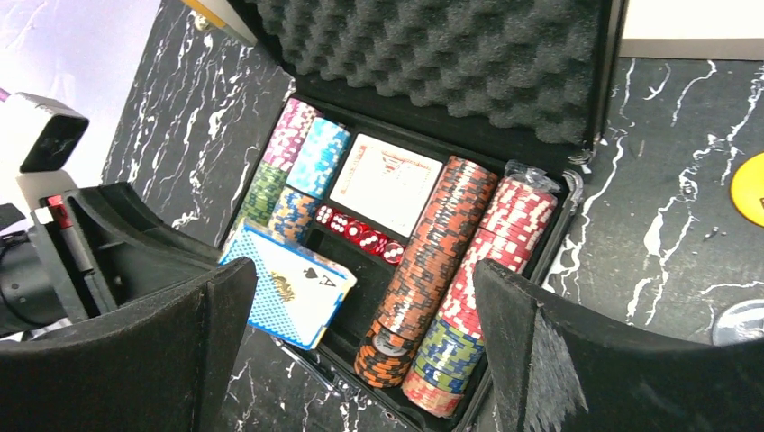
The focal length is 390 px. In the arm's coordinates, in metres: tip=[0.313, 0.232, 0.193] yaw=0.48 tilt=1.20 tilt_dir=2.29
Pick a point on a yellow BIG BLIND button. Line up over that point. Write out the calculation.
Yellow BIG BLIND button: at (746, 189)
Where the gripper would land: (491, 294)
Offset right in the image: about 0.159 m
Offset up in the image: about 0.055 m
Image right, in the arm's axes = (cos(yaw), sin(yaw)) = (cos(0.48), sin(0.48)) = (0.887, 0.462)
Image up, in the arm's axes = (-sin(yaw), cos(yaw)) = (-0.462, 0.887)
Move = offset right * image right + offset up * image up = 0.159 * (0.887, 0.462) + 0.055 * (-0.462, 0.887) = (0.116, 0.122) m
New position = tip + move = (0.313, 0.232) + (0.116, 0.122) = (0.429, 0.354) m
Length of the move = sqrt(0.116^2 + 0.122^2) = 0.168 m
Already lined up (within 0.02 m)? 0.168 >= 0.02, so no
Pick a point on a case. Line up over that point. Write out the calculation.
Case: at (507, 125)
Where the gripper would land: (491, 294)
Offset right in the image: about 0.034 m
Offset up in the image: about 0.110 m
Image right, in the arm's axes = (cos(yaw), sin(yaw)) = (cos(0.48), sin(0.48)) = (0.887, 0.462)
Image up, in the arm's axes = (-sin(yaw), cos(yaw)) = (-0.462, 0.887)
Move = offset right * image right + offset up * image up = 0.034 * (0.887, 0.462) + 0.110 * (-0.462, 0.887) = (-0.021, 0.113) m
New position = tip + move = (0.313, 0.232) + (-0.021, 0.113) = (0.292, 0.345) m
Length of the move = sqrt((-0.021)^2 + 0.113^2) = 0.115 m
Already lined up (within 0.02 m)? 0.115 >= 0.02, so no
